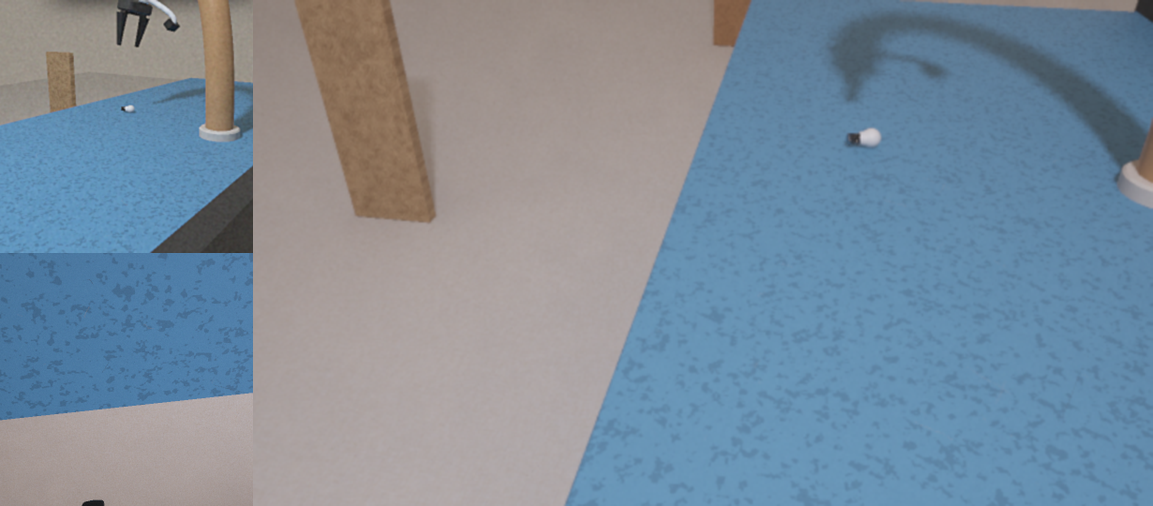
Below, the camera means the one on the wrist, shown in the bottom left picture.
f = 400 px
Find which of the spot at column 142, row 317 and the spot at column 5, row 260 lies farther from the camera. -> The spot at column 142, row 317.
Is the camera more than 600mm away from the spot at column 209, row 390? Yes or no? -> no
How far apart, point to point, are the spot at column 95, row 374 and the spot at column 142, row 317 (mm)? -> They're about 71mm apart.
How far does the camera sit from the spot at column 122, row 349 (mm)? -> It's roughly 325mm from the lens.
